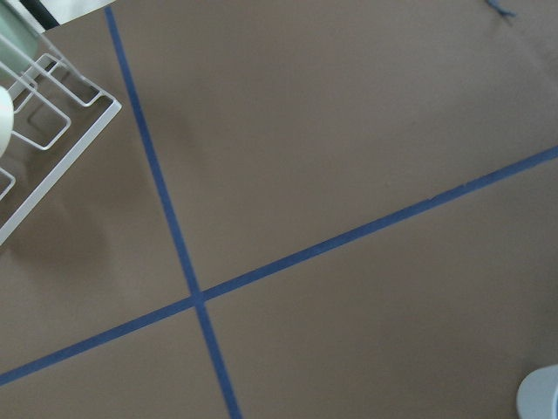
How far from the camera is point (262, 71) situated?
1.451 feet

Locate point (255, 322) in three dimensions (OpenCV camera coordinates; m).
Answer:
(-0.021, 0.098, 0.359)

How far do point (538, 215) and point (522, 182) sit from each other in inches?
1.28

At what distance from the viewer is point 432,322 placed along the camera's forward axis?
0.34 metres

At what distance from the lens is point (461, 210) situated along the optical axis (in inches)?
14.33

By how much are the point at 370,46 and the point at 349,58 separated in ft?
0.09

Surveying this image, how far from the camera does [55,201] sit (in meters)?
0.43

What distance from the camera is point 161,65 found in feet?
1.52

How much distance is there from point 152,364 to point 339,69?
34.3cm

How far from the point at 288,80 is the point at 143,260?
0.780 feet

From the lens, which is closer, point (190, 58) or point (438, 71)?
point (438, 71)

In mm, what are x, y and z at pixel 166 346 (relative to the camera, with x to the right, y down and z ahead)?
(-101, 121, 363)

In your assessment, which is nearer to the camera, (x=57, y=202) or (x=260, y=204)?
(x=260, y=204)

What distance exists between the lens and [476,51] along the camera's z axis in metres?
0.41

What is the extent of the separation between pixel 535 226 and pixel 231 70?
1.107 ft

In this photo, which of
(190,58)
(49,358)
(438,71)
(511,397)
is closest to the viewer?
(511,397)

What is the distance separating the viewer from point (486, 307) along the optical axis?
33.6 centimetres

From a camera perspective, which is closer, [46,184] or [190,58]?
[46,184]

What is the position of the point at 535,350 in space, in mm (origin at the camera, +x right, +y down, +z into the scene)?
(203, 110, 320)

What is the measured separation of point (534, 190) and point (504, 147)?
0.05m

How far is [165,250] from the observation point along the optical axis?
1.286 feet

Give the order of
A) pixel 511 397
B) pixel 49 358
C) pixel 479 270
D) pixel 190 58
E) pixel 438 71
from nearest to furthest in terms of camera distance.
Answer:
pixel 511 397
pixel 479 270
pixel 49 358
pixel 438 71
pixel 190 58

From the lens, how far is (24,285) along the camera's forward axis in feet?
1.32
